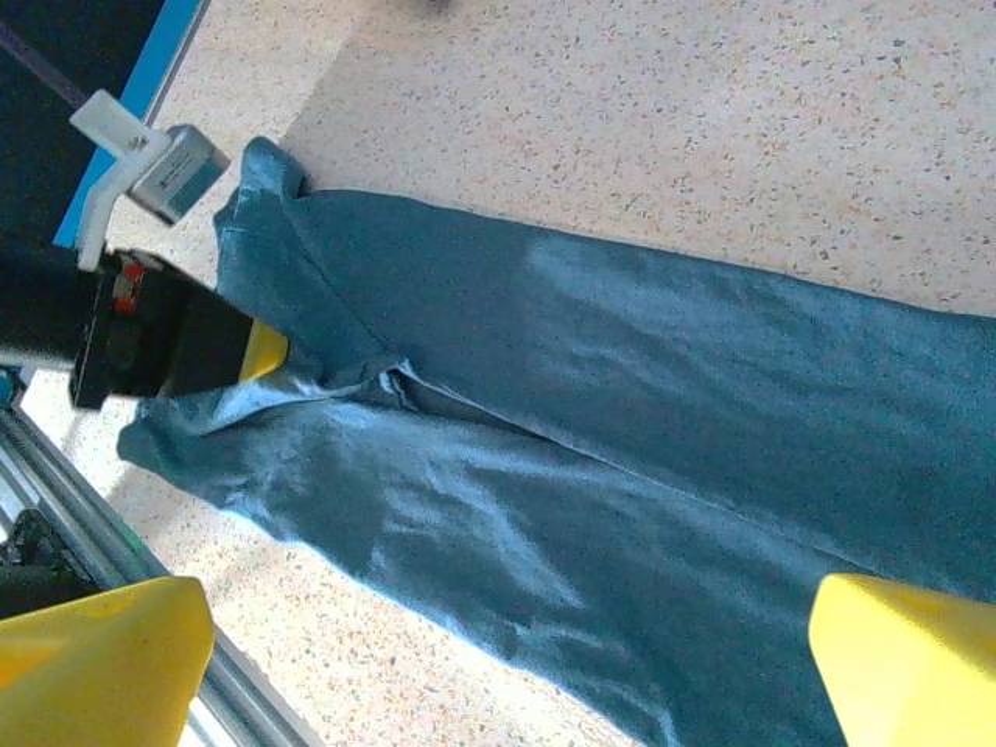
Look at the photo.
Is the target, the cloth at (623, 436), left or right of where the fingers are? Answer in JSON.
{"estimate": "right"}
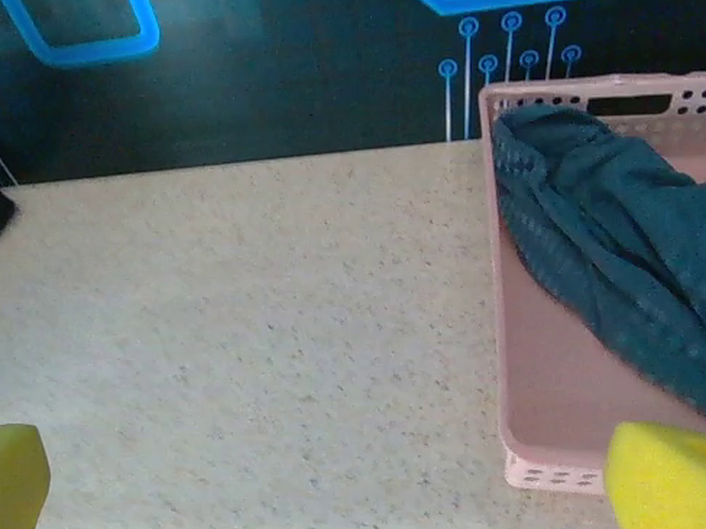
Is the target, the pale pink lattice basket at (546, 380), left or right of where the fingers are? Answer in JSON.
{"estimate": "right"}
